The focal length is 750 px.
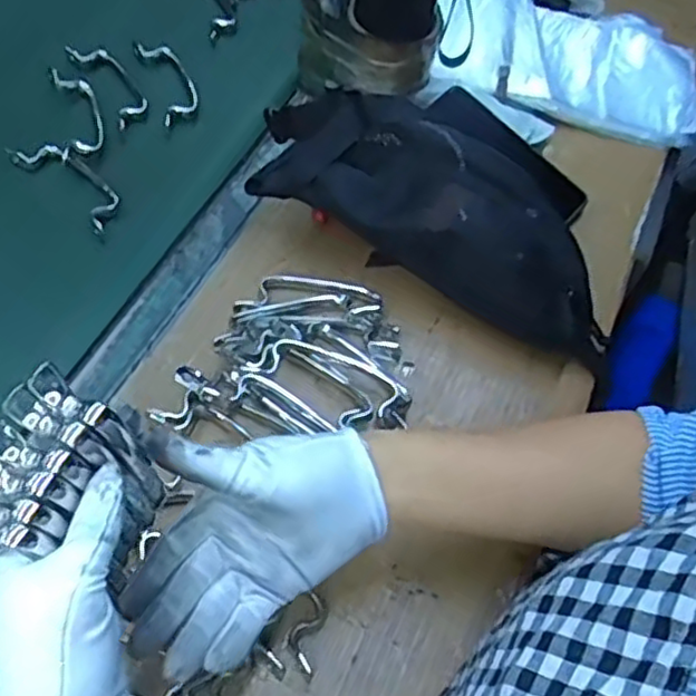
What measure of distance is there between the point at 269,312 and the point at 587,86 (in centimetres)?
40.9

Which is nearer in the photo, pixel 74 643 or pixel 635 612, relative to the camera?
pixel 635 612

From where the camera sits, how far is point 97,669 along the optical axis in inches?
12.61

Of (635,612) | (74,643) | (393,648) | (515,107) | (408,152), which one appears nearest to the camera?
(635,612)

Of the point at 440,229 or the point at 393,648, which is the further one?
the point at 440,229

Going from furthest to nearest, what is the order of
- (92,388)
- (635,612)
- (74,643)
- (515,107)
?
(515,107) → (92,388) → (74,643) → (635,612)

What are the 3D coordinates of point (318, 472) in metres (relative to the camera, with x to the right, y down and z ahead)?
(-0.016, 0.066, 0.402)

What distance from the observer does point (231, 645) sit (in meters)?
0.381

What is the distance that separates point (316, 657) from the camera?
0.464 meters

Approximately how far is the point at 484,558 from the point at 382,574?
0.070 m

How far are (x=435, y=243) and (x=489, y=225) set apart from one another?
0.042 m

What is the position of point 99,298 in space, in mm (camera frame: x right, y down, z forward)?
(-299, -60, 890)

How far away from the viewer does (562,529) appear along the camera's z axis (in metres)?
0.443

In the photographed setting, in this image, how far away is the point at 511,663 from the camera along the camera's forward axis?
0.303 meters

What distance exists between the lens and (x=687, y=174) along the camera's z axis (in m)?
1.078

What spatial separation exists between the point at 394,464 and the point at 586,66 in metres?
0.513

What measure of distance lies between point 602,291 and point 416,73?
250 millimetres

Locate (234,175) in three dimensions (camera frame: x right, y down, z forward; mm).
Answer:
(-103, -156, 674)

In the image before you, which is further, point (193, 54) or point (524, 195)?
point (193, 54)

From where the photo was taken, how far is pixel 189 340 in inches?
22.82

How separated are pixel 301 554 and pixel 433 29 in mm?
464

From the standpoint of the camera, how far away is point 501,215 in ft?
1.889

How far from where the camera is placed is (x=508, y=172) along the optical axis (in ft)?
2.019
